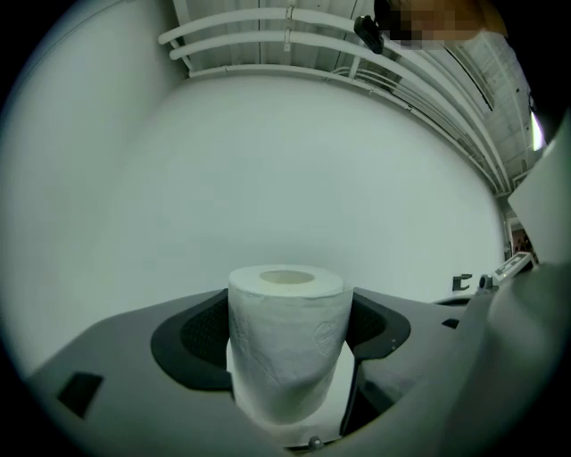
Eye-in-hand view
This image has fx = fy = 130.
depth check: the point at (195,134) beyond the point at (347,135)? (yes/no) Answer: No.
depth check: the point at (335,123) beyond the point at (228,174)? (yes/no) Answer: Yes.
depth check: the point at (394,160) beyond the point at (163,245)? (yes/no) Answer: Yes.
